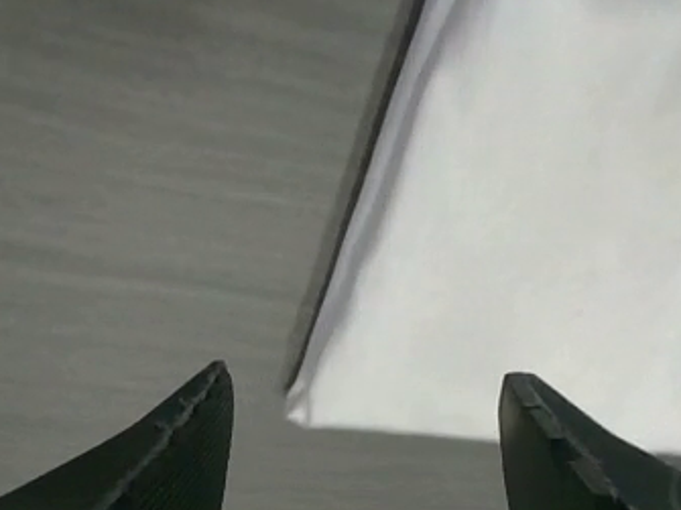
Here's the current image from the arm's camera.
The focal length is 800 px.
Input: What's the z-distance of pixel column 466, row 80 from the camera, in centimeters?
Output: It's about 22.9 centimeters away.
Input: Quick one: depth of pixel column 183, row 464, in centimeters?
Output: Somewhere near 10.9 centimeters.
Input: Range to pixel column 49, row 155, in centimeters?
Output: Depth: 22.2 centimeters.
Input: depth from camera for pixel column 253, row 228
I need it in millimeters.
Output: Around 247 millimeters.
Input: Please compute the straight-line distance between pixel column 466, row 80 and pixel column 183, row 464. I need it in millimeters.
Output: approx 154 millimeters
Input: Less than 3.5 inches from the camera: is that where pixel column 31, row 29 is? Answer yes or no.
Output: no
